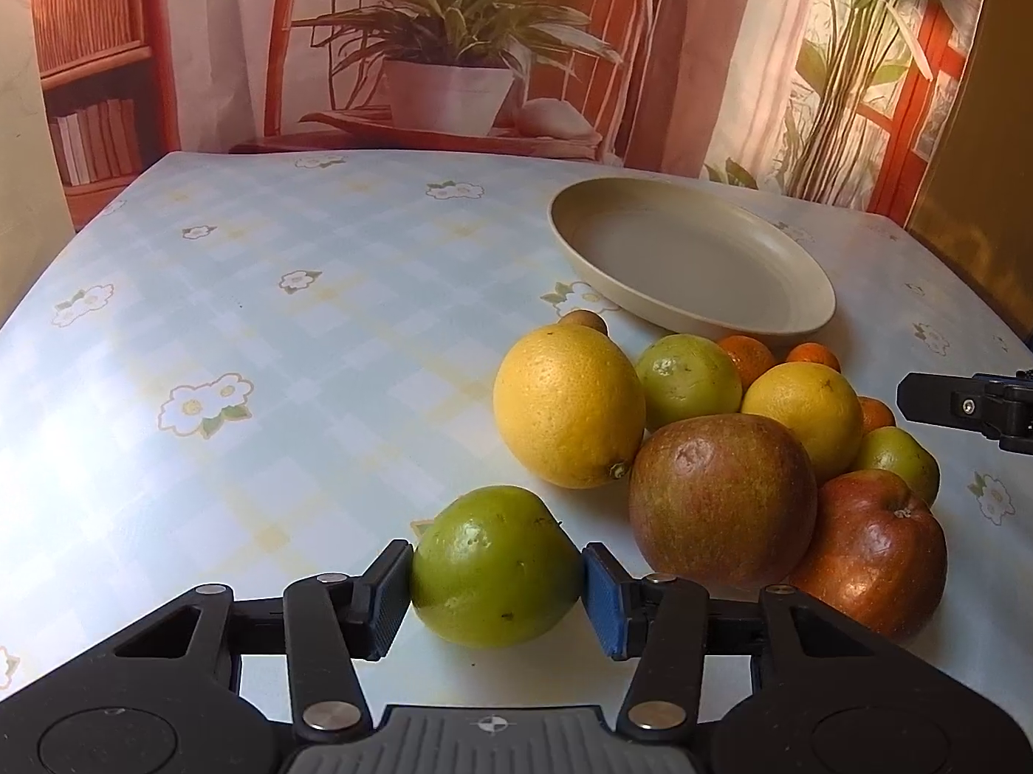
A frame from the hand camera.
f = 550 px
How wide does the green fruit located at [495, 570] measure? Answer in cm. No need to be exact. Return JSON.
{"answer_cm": 4}
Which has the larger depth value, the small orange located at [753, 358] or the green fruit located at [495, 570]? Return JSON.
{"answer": "small orange"}
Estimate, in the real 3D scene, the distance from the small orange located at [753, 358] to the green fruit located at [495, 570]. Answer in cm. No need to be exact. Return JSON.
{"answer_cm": 18}
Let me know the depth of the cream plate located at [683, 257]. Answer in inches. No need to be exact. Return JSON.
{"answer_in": 14}
